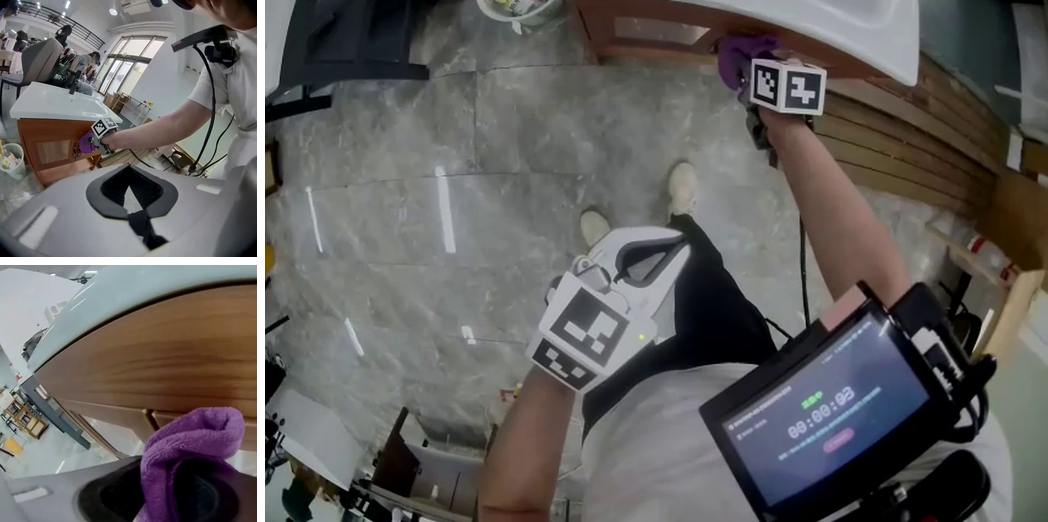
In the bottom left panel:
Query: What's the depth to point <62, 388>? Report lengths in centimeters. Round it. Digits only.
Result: 20
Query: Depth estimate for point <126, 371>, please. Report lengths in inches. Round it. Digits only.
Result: 4
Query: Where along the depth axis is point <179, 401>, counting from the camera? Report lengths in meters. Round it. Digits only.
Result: 0.09
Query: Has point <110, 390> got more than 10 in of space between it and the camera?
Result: no
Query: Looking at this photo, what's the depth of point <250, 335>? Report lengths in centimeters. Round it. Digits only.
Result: 3
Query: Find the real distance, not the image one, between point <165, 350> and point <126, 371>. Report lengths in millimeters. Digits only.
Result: 49
